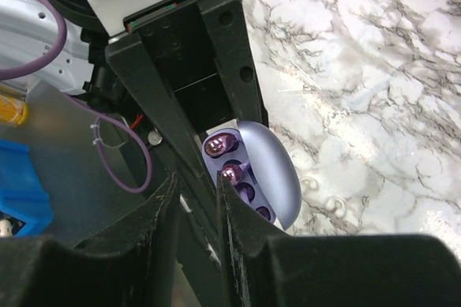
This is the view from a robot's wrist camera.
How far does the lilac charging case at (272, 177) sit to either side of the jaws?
36 millimeters to the right.
